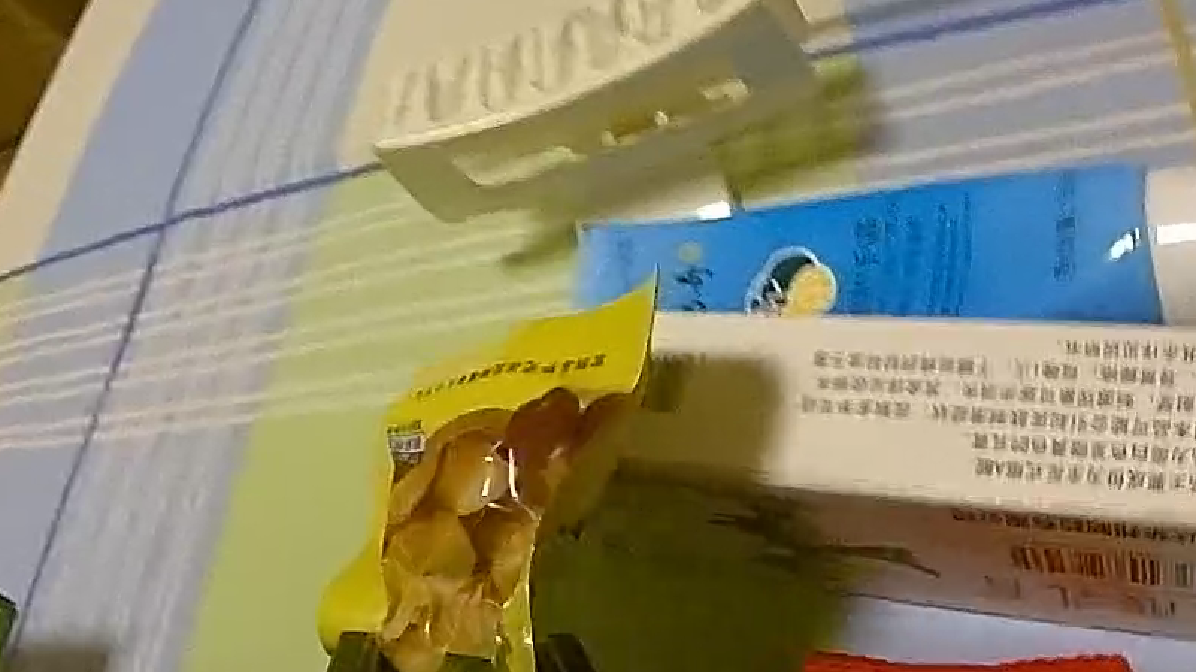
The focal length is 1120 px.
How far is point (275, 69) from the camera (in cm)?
35.3
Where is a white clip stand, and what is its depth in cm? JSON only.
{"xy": [571, 112], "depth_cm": 20.4}
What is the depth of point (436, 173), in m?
0.22
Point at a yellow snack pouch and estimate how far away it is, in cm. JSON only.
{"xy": [503, 442], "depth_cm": 13.3}
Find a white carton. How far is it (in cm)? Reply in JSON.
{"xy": [1101, 477], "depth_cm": 11.4}
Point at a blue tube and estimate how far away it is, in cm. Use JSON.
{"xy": [1042, 241], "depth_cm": 15.2}
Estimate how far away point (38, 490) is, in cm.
31.8
